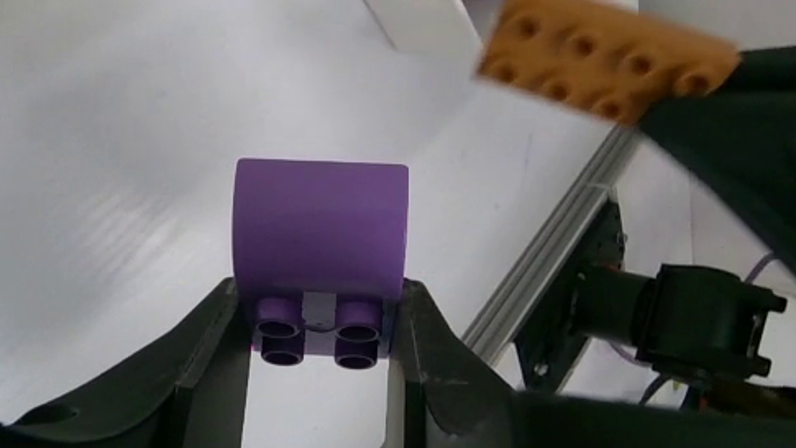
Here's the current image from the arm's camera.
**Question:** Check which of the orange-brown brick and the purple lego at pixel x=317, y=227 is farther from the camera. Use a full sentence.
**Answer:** Comparing the purple lego at pixel x=317, y=227 and the orange-brown brick, the more distant object is the orange-brown brick.

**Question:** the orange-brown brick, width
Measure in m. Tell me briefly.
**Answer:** The orange-brown brick has a width of 0.028 meters.

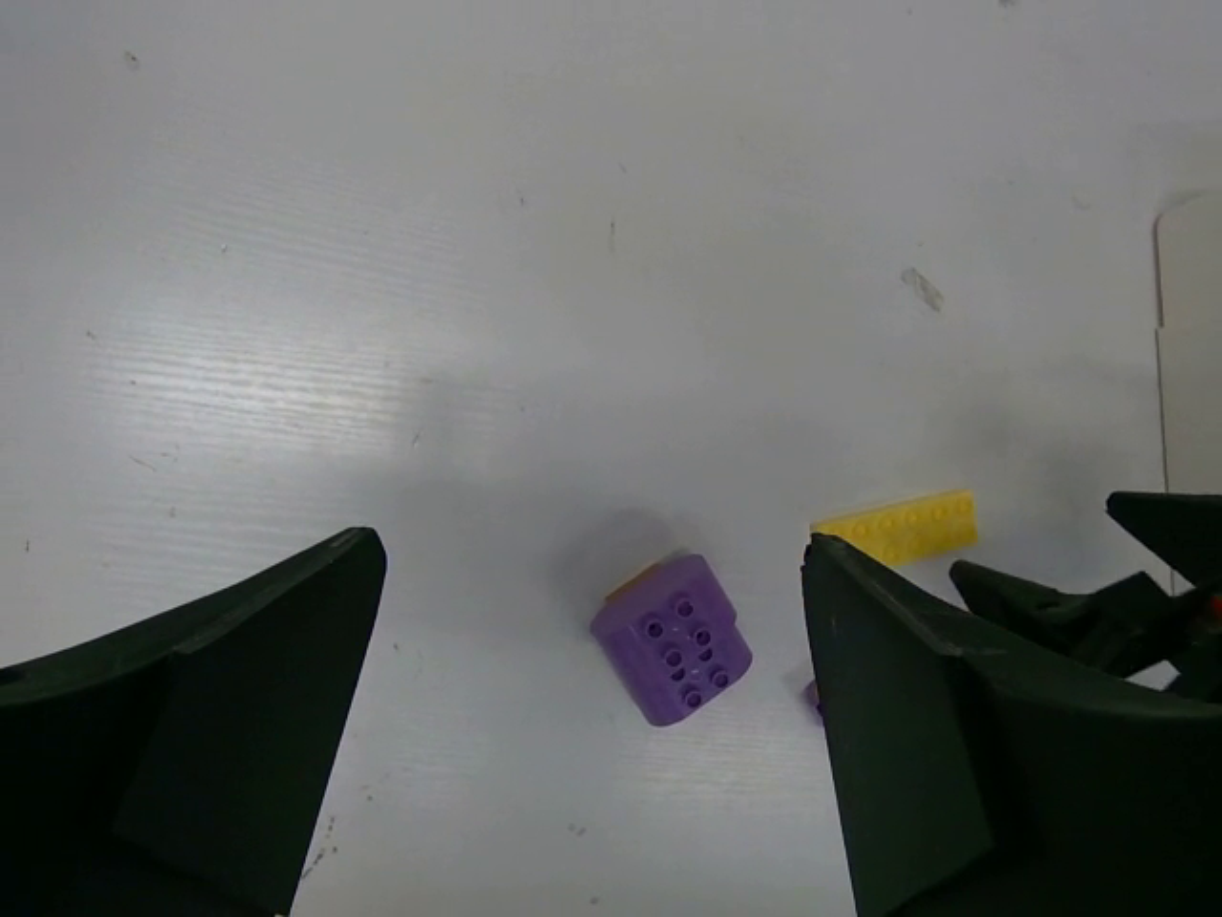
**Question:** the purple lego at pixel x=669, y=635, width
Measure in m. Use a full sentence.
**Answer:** The purple lego at pixel x=669, y=635 has a width of 0.059 meters.

